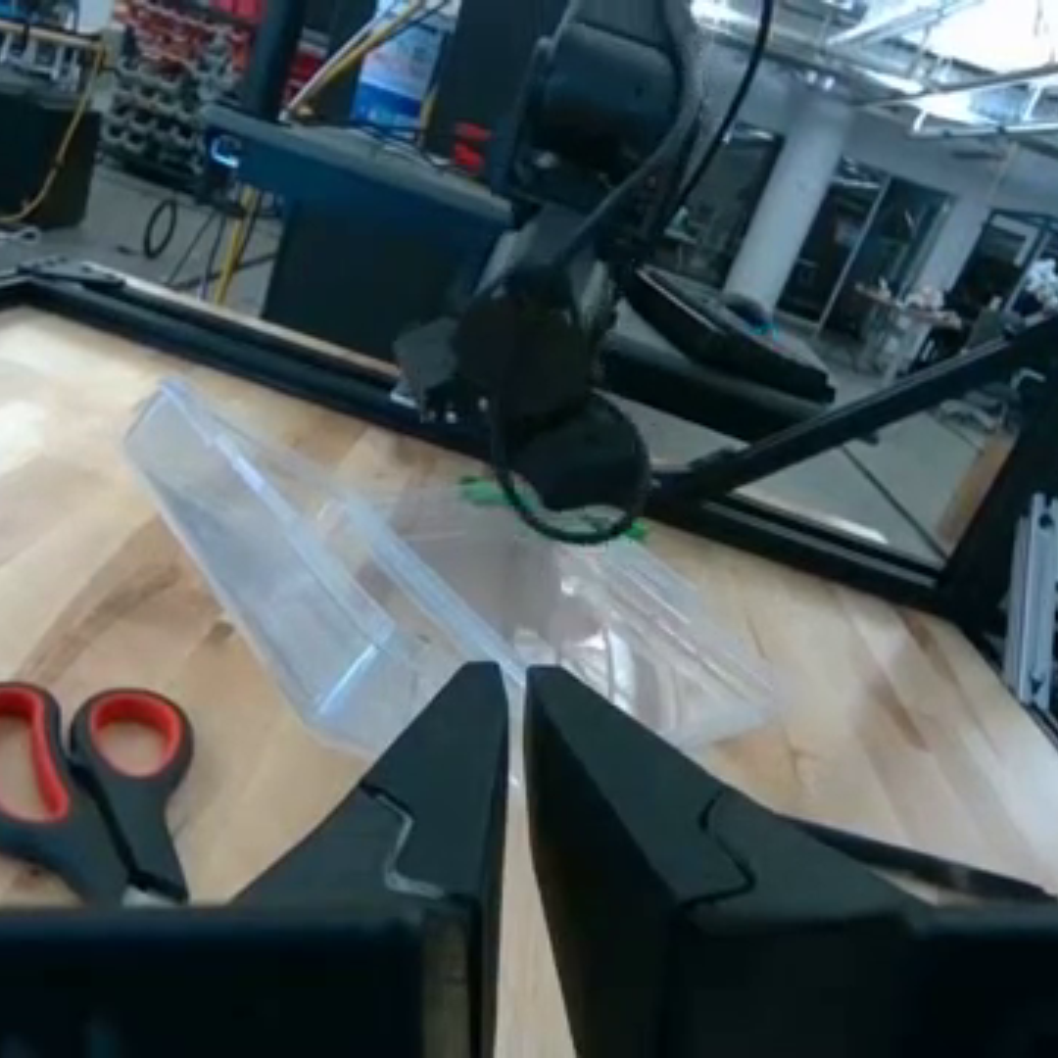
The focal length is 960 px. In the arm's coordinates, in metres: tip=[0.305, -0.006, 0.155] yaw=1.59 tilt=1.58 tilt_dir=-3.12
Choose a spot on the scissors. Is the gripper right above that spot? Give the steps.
Scissors: at (98, 841)
Where the gripper would land: below the picture
Offset right in the picture ≈ -0.061 m
Offset up in the picture ≈ 0.126 m
Picture right, in the arm's axes = (cos(yaw), sin(yaw)) = (cos(1.59), sin(1.59)) = (-0.019, 1.000)
Picture up, in the arm's axes = (-sin(yaw), cos(yaw)) = (-1.000, -0.019)
Move = offset right × picture right + offset up × picture up = -0.061 × (-0.019, 1.000) + 0.126 × (-1.000, -0.019) = (-0.125, -0.063) m
New position = tip + move = (0.305, -0.006) + (-0.125, -0.063) = (0.180, -0.069) m
Distance to move = √((-0.125)² + (-0.063)²) = 0.140 m
Lined up (within 0.02 m)? 0.140 ≥ 0.02, so no
